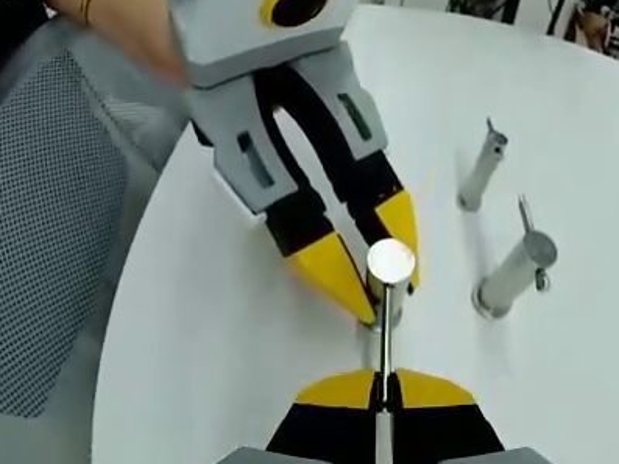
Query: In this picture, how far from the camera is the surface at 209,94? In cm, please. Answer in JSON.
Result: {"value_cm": 12.8}
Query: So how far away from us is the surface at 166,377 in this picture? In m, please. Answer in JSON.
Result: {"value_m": 0.166}
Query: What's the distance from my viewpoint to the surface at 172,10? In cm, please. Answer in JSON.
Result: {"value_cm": 10.0}
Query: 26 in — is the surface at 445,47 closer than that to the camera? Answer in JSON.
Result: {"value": true}
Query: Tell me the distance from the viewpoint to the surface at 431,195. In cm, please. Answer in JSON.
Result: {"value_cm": 21.8}
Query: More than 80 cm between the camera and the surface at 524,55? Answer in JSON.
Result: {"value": false}
